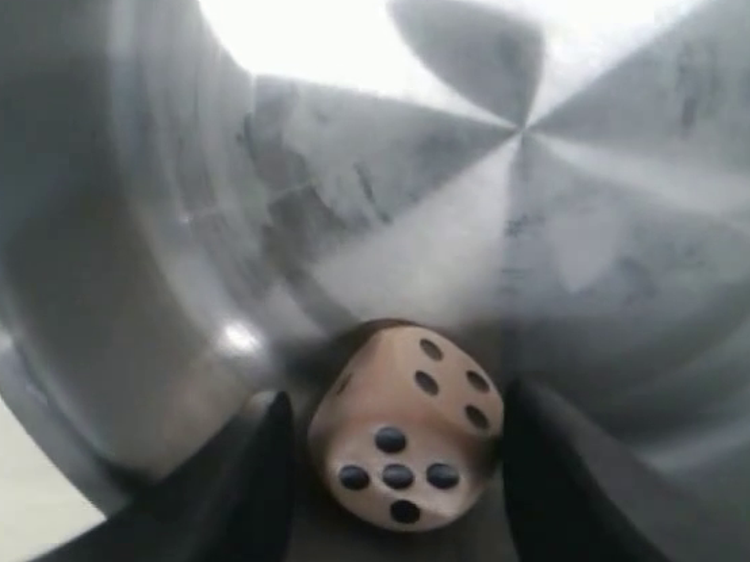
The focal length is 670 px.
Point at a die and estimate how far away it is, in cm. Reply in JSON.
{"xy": [406, 423], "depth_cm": 11.3}
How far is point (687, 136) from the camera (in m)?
0.122
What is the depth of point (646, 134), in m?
0.123
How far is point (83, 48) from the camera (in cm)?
11.9
